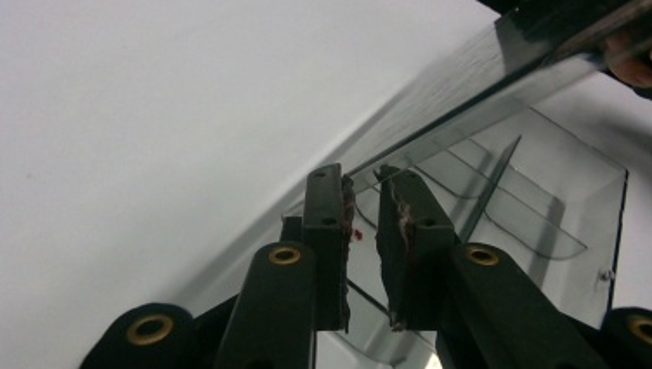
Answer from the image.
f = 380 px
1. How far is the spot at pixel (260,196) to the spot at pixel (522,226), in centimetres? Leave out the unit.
16.1
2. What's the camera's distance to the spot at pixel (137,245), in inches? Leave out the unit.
6.6
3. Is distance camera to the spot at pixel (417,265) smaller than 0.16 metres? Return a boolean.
true
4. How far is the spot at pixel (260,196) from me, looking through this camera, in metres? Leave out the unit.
0.199
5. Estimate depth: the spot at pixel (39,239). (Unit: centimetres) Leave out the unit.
15.8
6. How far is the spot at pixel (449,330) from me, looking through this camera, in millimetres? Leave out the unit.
75
